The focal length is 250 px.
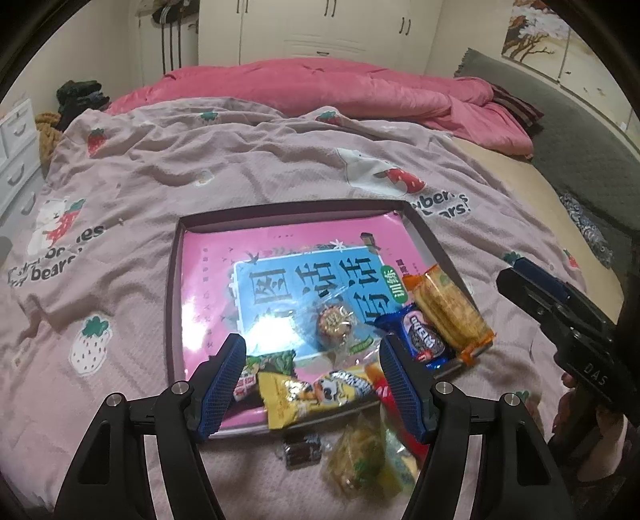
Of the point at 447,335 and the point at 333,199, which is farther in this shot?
the point at 333,199

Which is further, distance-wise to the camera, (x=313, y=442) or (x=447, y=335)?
(x=447, y=335)

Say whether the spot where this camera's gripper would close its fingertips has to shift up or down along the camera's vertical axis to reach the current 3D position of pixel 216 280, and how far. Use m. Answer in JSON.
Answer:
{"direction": "up", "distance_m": 0.029}

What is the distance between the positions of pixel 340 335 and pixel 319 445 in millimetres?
92

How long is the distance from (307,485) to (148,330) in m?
0.199

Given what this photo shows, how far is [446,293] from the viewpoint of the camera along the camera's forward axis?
210 mm

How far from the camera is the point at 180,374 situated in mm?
171

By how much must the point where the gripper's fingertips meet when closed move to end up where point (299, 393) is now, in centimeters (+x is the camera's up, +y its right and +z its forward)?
(-4.5, -1.1, 2.2)

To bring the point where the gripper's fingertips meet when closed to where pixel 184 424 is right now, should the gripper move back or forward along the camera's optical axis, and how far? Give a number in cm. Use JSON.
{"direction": "back", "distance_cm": 7.3}

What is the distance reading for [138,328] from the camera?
194 mm

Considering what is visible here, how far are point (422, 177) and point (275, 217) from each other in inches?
11.80

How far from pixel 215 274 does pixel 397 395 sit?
213 mm

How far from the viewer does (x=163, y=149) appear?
0.355 m

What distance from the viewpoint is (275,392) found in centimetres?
15.1

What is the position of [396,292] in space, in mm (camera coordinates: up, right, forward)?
(-20, 90, 265)

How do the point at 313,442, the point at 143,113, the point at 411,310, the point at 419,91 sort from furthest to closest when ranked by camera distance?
the point at 419,91 > the point at 143,113 > the point at 411,310 > the point at 313,442

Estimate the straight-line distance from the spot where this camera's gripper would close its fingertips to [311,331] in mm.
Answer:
96

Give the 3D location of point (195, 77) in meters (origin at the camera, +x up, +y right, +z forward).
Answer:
(0.622, -0.376, 0.524)

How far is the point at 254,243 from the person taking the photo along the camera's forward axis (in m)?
0.275

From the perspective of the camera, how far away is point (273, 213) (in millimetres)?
287

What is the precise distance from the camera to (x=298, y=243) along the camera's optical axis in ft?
0.936

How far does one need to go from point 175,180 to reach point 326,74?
60.9 centimetres

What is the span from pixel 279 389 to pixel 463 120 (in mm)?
1108

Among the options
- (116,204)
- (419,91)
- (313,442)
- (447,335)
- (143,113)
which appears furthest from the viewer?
(419,91)

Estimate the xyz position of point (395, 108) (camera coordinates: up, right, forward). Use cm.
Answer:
(52.3, 25.3, 62.5)

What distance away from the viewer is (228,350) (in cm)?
9.9
